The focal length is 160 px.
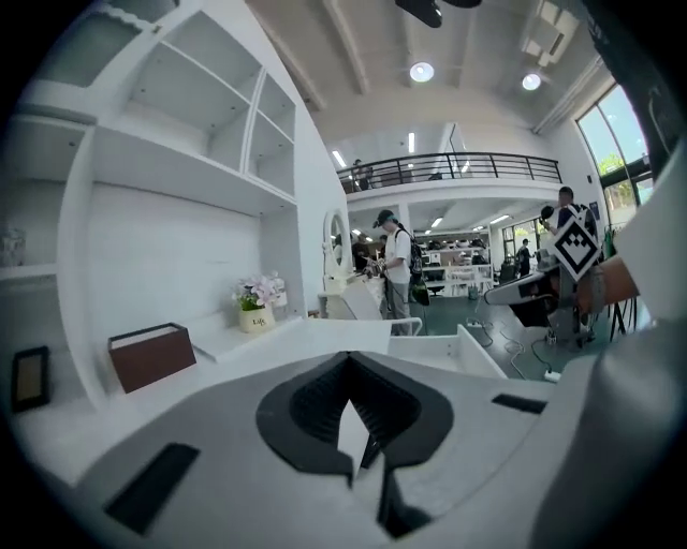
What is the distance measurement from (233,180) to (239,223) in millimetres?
302

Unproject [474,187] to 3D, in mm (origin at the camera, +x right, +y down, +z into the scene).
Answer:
(2973, -1965, 2860)

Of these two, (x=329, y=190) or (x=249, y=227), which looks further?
(x=329, y=190)

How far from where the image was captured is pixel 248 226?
703 millimetres

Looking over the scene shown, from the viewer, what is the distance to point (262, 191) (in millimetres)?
505

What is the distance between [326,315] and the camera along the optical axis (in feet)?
4.38

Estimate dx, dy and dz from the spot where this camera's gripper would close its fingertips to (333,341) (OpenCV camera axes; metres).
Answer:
(-0.042, 0.153, 0.354)

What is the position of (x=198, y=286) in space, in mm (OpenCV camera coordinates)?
(-527, 50, 466)

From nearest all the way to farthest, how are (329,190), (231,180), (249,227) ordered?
(231,180) < (249,227) < (329,190)

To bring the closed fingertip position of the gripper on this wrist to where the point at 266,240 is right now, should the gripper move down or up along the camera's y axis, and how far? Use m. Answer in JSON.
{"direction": "up", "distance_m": 0.210}

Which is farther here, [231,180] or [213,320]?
[213,320]

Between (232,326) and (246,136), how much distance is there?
0.70 meters

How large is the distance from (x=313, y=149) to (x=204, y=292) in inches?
63.05

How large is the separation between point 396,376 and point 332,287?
1.35m

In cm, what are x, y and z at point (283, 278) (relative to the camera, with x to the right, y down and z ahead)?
(-27.9, 2.5, 71.7)

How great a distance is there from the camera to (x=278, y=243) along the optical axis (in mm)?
717

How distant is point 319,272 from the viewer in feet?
4.51

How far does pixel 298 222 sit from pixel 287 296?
339mm

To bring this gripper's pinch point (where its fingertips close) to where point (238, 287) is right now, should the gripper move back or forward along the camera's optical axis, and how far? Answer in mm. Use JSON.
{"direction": "forward", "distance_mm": 381}

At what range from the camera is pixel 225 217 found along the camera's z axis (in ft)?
1.91

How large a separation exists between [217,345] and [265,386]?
1.648 feet

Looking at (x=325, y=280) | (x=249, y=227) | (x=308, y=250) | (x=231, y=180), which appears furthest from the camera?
(x=325, y=280)

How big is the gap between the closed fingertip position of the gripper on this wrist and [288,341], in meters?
0.43

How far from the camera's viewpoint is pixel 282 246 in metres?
0.71

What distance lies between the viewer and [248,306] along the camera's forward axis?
508 mm

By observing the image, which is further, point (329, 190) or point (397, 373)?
point (329, 190)

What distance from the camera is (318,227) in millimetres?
1414
